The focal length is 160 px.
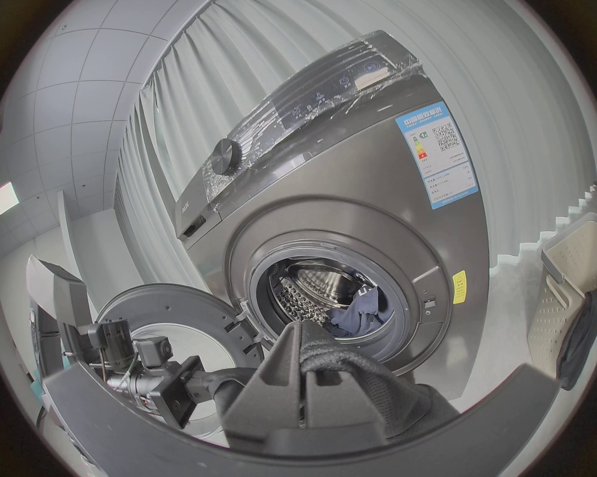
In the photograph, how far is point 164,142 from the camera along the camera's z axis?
40.58 inches

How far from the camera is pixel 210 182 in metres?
0.27

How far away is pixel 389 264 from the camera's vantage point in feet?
0.67

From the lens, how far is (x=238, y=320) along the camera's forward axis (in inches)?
13.97

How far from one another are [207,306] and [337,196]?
0.35 m

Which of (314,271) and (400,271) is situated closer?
(400,271)

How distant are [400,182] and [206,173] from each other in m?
0.32

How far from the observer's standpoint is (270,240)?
0.903ft

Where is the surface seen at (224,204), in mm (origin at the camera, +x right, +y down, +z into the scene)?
(-136, -61, 273)

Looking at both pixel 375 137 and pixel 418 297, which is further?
pixel 418 297

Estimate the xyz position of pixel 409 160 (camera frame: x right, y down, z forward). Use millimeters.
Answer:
(122, -85, 146)

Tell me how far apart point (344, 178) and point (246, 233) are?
0.636 ft

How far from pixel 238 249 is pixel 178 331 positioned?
235mm

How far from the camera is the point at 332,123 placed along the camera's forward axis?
16.3cm

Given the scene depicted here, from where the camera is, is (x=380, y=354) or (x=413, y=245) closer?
(x=413, y=245)

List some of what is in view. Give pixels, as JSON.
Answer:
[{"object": "dark cloth", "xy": [576, 348]}]

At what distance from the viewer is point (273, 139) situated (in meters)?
0.19

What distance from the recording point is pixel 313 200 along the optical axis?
0.700ft
